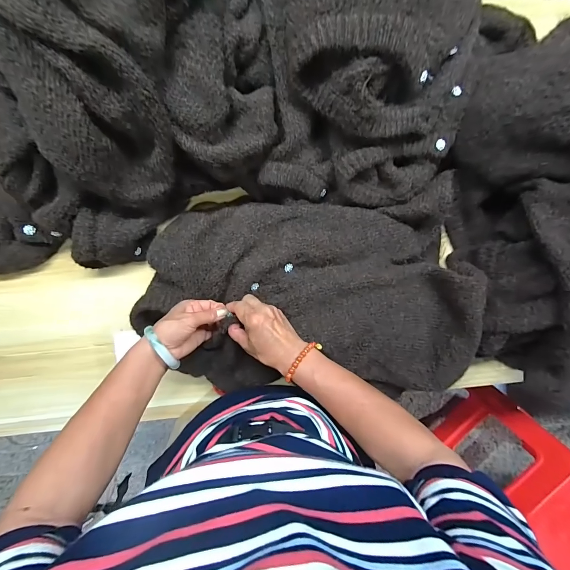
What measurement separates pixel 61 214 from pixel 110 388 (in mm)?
260

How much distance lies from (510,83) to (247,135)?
0.356 m

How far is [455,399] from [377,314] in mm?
1113

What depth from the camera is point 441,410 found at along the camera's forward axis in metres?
1.303

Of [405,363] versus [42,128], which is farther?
[405,363]

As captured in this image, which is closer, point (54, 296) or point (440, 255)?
point (440, 255)

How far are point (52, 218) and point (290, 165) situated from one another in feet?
1.162

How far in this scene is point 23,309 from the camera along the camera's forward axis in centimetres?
61.4

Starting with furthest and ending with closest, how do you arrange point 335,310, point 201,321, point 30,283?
point 30,283 → point 335,310 → point 201,321

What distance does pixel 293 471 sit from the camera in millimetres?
261

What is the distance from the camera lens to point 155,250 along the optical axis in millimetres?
482

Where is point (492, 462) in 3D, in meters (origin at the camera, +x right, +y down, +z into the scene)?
(0.937, 0.800, 1.356)

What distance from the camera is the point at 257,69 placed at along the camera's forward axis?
411mm

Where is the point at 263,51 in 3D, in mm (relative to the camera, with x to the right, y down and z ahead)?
(-28, -311, 400)

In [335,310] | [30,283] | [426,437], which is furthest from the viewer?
[30,283]

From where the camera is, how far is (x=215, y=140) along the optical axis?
0.417m

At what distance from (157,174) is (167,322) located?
8.13 inches

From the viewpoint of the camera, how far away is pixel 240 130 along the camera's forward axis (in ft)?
1.376

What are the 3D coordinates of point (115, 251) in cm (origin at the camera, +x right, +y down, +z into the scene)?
(-26.9, -5.3, 47.6)

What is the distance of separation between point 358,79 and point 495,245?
13.09 inches

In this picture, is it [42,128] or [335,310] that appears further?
[335,310]

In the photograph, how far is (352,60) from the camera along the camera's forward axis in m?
0.366

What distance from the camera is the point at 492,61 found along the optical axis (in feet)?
1.386
